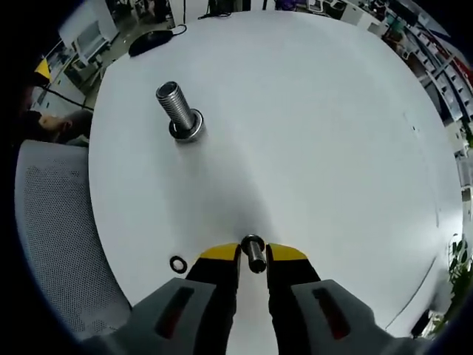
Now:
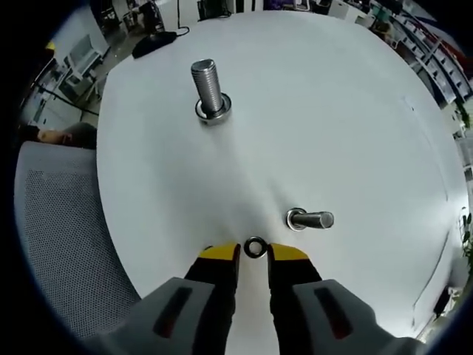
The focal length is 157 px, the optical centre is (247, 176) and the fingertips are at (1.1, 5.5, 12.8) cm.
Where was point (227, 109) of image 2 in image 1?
[199, 126]
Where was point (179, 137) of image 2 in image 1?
[157, 152]
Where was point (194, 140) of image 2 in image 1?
[169, 156]
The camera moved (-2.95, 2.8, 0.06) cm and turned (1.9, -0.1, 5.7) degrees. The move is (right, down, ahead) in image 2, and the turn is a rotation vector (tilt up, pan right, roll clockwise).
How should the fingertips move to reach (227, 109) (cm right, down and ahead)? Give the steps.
Same point in image 1: (199, 126)
Lens distortion: small
With the camera's turn undone = (199, 126) rotated by (-1.9, 0.1, -5.7) degrees = (195, 137)
Disparity in x = 195 − 227 = -32 px
Pixels from centre = 195 − 247 = -52 px
Depth = (focal length × move right − pixels from centre × move ahead) / disparity = (157 × (-2.95) − (-52) × 0.06) / (-32) = (-463.15 − (-3.12)) / (-32) = -460.03 / (-32) = 14.4 cm
Right of the camera ≈ -2.0 cm
Down from the camera ≈ -6.6 cm
From the fingertips = (right, down, depth) − fingertips = (-2.0, -6.6, 14.4) − (1.1, 5.5, 12.8) = (-3.1, -12.1, 1.6) cm
Would the fingertips close on that exact spot? no
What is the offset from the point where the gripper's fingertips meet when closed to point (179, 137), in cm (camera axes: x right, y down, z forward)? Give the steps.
Same point in image 1: (157, 152)
Lens distortion: noticeable, but triangulation still works here
With the camera's turn undone = (157, 152) rotated by (-1.9, 0.1, -5.7) degrees = (156, 166)
Disparity in y = 166 − 137 = 29 px
Pixels from centre = 166 − 176 = -10 px
Depth = (focal length × move down − pixels from centre × move ahead) / disparity = (157 × 2.8 − (-10) × 0.06) / 29 = (439.6 − (-0.6)) / 29 = 440.2 / 29 = 15.2 cm
Right of the camera ≈ -7.2 cm
Down from the camera ≈ -4.1 cm
From the fingertips = (right, down, depth) − fingertips = (-7.2, -4.1, 15.2) − (1.1, 5.5, 12.8) = (-8.3, -9.6, 2.4) cm
Would the fingertips close on that exact spot? no
